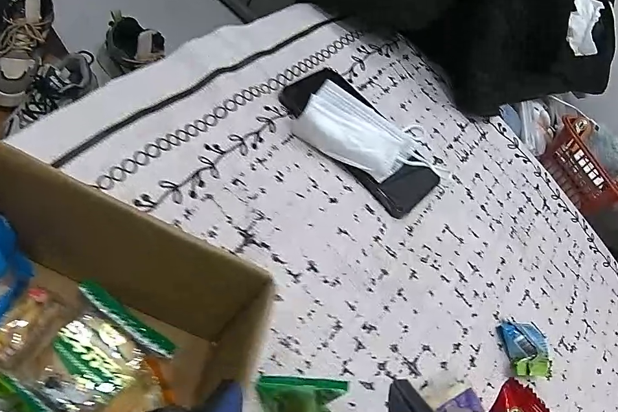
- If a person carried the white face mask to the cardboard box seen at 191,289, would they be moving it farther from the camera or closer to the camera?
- closer
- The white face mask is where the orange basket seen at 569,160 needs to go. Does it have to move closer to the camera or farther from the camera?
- closer
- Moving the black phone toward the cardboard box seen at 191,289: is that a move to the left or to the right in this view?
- left
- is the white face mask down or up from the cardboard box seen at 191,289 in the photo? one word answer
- up
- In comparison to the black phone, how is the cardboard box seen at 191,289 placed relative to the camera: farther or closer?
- closer
